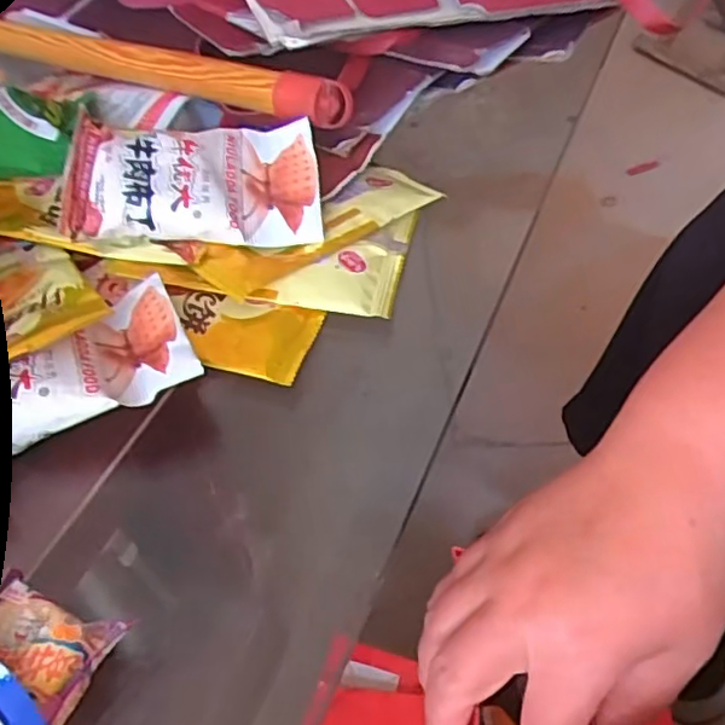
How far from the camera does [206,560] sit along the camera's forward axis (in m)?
0.601

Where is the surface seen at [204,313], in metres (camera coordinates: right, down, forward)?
(-0.081, -0.025, 0.362)

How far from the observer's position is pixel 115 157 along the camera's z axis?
0.372 m

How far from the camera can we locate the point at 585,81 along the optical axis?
0.756 metres

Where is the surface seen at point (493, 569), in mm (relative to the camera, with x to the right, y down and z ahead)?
(54, 86, 293)

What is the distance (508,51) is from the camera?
452mm

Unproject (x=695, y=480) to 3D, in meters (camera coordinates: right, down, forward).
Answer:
(0.126, 0.044, 0.267)

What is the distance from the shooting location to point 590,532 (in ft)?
0.902

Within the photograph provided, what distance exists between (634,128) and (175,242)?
1.140 metres

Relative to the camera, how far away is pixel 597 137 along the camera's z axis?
1.258 meters

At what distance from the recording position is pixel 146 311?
1.127 feet

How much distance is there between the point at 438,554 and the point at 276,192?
53.2 centimetres

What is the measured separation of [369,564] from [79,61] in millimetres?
561

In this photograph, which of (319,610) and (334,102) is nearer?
(334,102)

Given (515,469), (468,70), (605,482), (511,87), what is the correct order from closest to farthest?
(605,482), (468,70), (511,87), (515,469)

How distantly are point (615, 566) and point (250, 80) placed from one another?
0.329 m

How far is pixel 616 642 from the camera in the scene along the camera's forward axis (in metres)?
0.256

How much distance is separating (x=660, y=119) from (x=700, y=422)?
4.026ft

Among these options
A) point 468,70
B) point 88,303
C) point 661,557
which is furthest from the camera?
point 468,70

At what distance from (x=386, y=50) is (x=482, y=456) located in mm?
548

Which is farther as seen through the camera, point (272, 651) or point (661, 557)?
point (272, 651)

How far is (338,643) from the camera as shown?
564mm

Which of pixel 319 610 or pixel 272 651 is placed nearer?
pixel 272 651
